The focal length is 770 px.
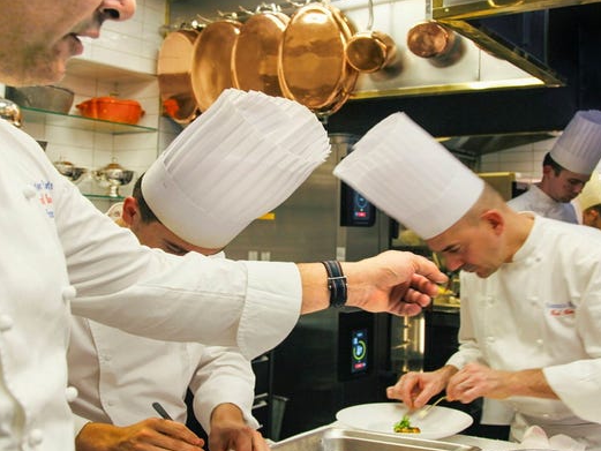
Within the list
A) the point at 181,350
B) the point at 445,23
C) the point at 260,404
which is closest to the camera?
the point at 181,350

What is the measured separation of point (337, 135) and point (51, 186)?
3.38 meters

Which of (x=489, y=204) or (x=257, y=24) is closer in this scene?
(x=489, y=204)

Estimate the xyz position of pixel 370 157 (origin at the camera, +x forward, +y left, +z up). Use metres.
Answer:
(2.56, -0.24, 0.23)

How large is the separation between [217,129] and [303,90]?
2.38 metres

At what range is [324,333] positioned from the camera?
4.25 metres

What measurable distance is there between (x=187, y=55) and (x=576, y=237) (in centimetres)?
300

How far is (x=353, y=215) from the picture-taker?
456 cm

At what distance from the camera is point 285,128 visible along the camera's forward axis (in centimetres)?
204

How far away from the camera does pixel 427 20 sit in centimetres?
403

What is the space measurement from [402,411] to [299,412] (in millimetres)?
1976

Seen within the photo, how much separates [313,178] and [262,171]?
261cm

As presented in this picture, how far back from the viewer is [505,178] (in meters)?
6.83

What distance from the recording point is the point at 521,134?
4441 mm

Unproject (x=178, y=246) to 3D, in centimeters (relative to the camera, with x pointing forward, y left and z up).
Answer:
(214, 34, -6)

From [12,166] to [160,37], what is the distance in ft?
13.6

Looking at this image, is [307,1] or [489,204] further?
[307,1]

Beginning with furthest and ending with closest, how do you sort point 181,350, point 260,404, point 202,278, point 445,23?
point 260,404
point 445,23
point 181,350
point 202,278

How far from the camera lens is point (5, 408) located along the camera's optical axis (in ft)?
2.85

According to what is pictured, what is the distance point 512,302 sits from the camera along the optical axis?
267 cm

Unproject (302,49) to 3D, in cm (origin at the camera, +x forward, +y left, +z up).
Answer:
(435, -1, 101)

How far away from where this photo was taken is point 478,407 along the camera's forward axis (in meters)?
4.18
